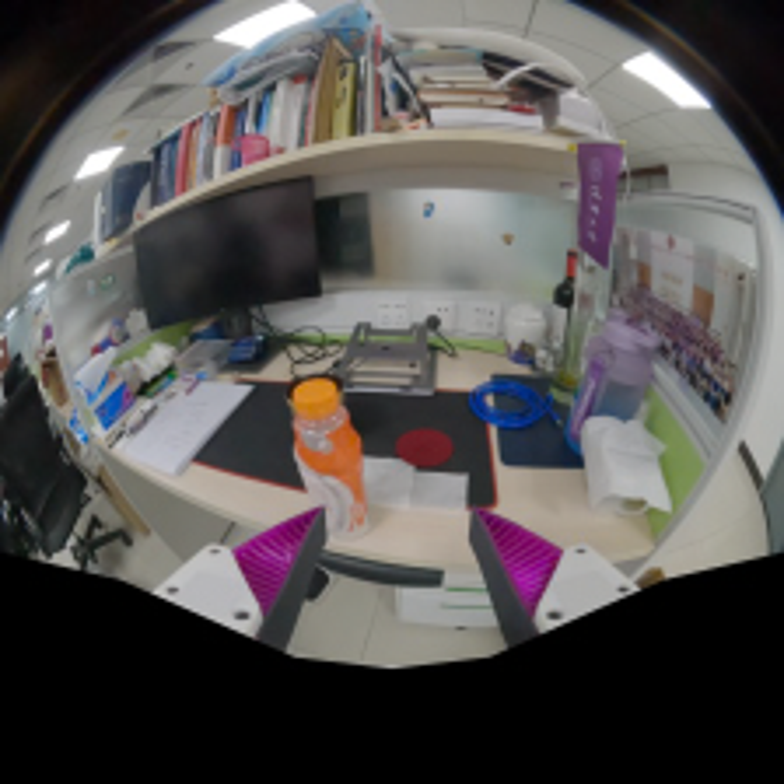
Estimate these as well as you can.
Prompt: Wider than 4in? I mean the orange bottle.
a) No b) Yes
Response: a

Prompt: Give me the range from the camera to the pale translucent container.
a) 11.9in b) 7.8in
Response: a

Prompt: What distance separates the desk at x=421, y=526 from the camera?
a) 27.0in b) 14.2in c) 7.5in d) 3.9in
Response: b

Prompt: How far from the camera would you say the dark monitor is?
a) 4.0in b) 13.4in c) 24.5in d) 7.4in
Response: c

